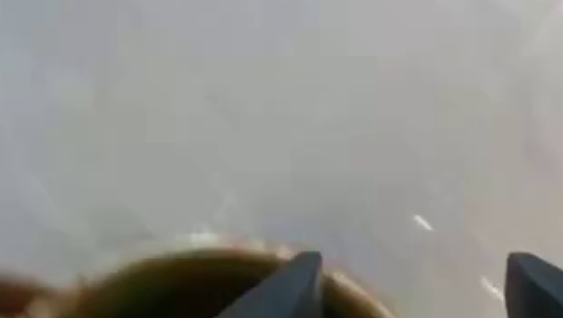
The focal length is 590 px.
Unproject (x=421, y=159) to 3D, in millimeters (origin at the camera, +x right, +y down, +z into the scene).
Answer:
(59, 0, 242)

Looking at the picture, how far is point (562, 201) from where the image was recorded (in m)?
0.23

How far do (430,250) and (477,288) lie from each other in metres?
0.03

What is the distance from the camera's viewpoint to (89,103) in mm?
256

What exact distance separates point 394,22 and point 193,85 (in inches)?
3.50

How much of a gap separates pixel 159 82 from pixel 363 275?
116mm

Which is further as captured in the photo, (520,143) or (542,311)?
(520,143)

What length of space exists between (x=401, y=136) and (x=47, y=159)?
0.475ft

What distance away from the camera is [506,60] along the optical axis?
24.4cm

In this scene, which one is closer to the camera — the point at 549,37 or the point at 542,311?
the point at 542,311

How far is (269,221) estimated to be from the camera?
0.24 m

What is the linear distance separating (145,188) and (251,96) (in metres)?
0.06

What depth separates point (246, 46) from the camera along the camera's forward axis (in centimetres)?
25.4

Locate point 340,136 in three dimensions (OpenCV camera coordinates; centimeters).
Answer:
(2.5, -0.9, 24.6)

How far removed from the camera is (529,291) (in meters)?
0.09

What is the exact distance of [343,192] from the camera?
243 mm

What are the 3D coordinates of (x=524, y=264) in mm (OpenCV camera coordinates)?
(43, 19, 99)

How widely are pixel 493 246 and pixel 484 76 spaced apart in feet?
0.24

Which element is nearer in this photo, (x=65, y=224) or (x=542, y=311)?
(x=542, y=311)

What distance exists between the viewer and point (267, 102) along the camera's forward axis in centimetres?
25.1

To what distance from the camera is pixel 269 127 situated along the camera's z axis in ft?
0.82
